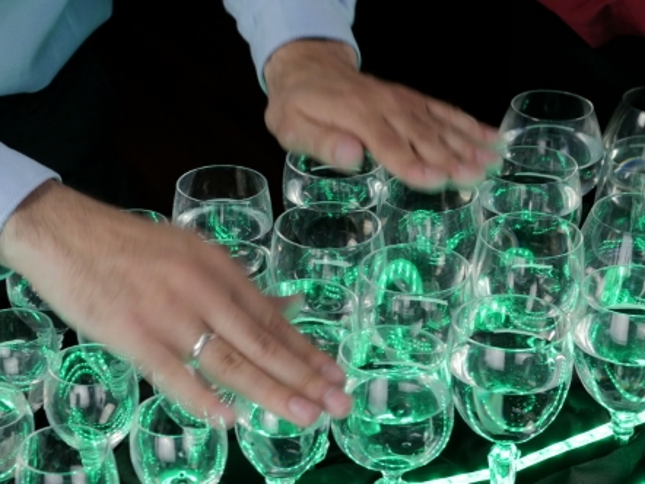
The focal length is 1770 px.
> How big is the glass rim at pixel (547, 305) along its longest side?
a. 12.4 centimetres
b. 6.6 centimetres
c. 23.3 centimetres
b.
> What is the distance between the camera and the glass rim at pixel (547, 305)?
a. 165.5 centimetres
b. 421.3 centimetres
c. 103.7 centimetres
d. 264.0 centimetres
c.
